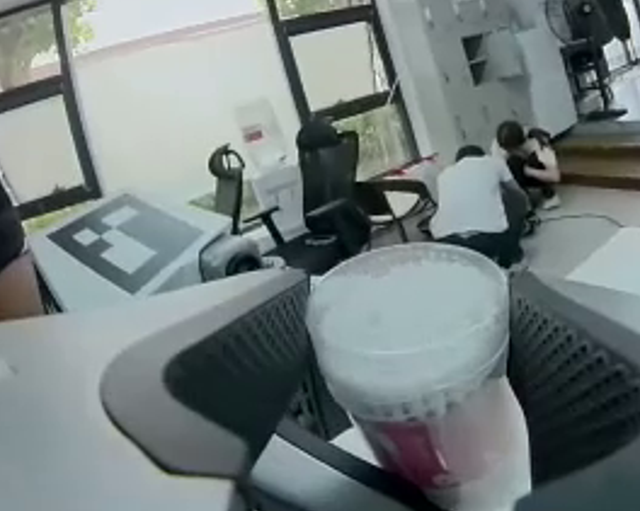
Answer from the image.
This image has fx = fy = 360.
Operator: Of the two, point (570, 180) and point (423, 161), which is closest to the camera?
Robot: Point (570, 180)
Operator: Say whether point (156, 23) sits closer to the lens than point (616, 245) does.
Robot: No
Operator: camera to point (602, 59) distance pls
Robot: 275 cm
Operator: From the camera, how far is point (110, 115)?
Robot: 262 cm
